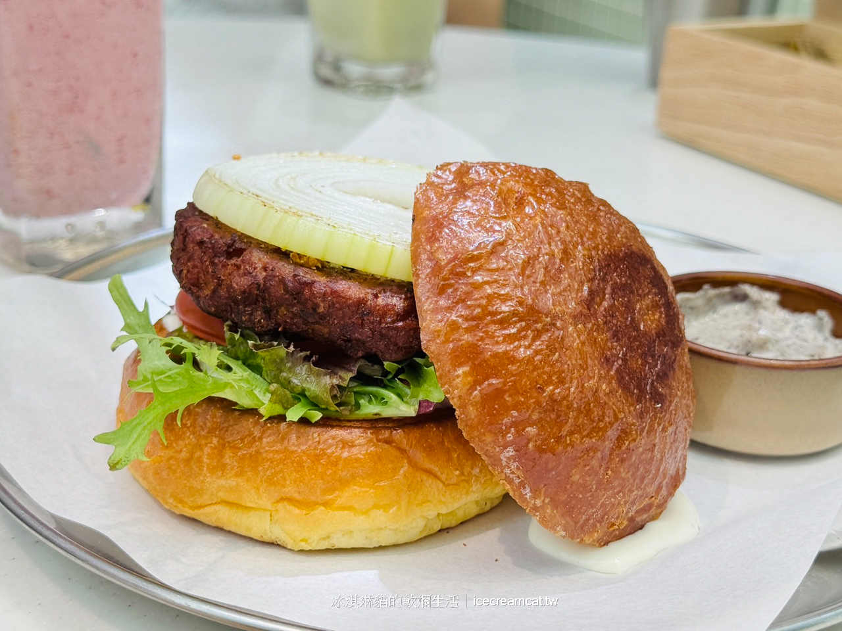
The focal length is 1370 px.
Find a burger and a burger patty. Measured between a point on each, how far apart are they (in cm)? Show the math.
Burger: pixel (387, 351), depth ≈ 37.9 cm
Burger patty: pixel (291, 291), depth ≈ 37.8 cm
Gap in the image plane ≈ 3.1 cm
Depth gap = 37.9 - 37.8 = 0.1 cm
Straight-line distance = sqrt(gap in the image plane^2 + depth gap^2) = sqrt(3.1^2 + 0.1^2) = 3.1 cm
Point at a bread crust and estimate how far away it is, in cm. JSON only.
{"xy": [312, 475], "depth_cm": 37.9}
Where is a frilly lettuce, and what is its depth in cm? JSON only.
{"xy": [255, 379], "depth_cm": 38.7}
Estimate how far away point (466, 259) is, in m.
0.361
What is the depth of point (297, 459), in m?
0.380
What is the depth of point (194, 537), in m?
0.381
